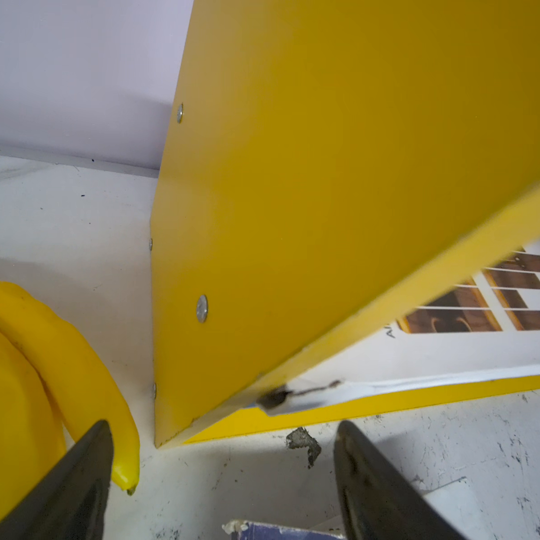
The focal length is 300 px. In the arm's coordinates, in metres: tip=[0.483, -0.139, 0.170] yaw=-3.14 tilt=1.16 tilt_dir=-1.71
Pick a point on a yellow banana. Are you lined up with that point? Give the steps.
Yellow banana: at (50, 342)
Spot straight below the gripper: (228, 438)
Gap right in the image ≈ -0.079 m
Gap up in the image ≈ 0.057 m
Image right, in the arm's axes = (cos(yaw), sin(yaw)) = (cos(-3.14), sin(-3.14)) = (-1.000, -0.002)
Image up, in the arm's axes = (-sin(yaw), cos(yaw)) = (0.002, -1.000)
Move = gap right × image right + gap up × image up = -0.079 × (-1.000, -0.002) + 0.057 × (0.002, -1.000) = (0.079, -0.057) m
New position = tip + move = (0.483, -0.139) + (0.079, -0.057) = (0.562, -0.196) m
Distance to move = √(0.079² + (-0.057)²) = 0.097 m
Lined up (within 0.02 m)? 0.097 ≥ 0.02, so no
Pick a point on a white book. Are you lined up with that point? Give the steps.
White book: at (539, 316)
Spot straight below the gripper: (228, 438)
Gap right in the image ≈ 0.164 m
Gap up in the image ≈ 0.059 m
Image right, in the arm's axes = (cos(yaw), sin(yaw)) = (cos(-3.14), sin(-3.14)) = (-1.000, -0.002)
Image up, in the arm's axes = (-sin(yaw), cos(yaw)) = (0.002, -1.000)
Move = gap right × image right + gap up × image up = 0.164 × (-1.000, -0.002) + 0.059 × (0.002, -1.000) = (-0.164, -0.059) m
New position = tip + move = (0.483, -0.139) + (-0.164, -0.059) = (0.319, -0.198) m
Distance to move = √((-0.164)² + (-0.059)²) = 0.174 m
Lined up (within 0.02 m)? 0.174 ≥ 0.02, so no
